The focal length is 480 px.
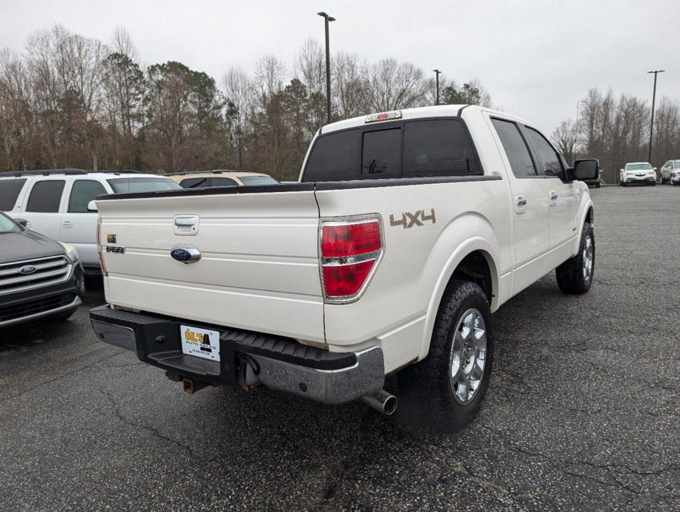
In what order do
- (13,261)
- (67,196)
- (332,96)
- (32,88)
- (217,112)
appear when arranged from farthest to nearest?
(217,112)
(332,96)
(32,88)
(67,196)
(13,261)

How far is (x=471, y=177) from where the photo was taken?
115 inches

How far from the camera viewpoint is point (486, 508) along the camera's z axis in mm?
2158

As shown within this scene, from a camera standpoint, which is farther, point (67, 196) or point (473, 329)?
point (67, 196)

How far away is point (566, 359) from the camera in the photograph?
148 inches

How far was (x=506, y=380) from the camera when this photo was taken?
3459 mm

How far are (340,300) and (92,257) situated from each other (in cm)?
575

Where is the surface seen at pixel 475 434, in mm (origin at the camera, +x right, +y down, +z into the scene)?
(773, 1023, 2766)

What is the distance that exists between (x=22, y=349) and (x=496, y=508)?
14.9 feet

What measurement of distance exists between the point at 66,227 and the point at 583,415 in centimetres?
672

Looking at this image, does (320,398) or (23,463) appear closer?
(320,398)

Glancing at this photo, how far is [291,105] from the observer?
121ft

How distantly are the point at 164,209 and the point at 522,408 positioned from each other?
8.01 feet

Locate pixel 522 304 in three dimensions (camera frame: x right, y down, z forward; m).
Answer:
(2.02, 0.54, 5.36)

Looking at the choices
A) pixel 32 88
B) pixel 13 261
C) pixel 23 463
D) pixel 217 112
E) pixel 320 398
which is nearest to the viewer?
pixel 320 398

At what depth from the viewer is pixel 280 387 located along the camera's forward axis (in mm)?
2156

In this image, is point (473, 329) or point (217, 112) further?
point (217, 112)

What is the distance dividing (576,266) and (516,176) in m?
2.35

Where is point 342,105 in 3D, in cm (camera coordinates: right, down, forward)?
(17, -1192, 3831)

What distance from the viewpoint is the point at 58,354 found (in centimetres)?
446

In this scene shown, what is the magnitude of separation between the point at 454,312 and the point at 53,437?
2510 millimetres

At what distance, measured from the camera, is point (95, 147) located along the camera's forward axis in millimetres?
32500

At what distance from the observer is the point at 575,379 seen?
11.2 feet
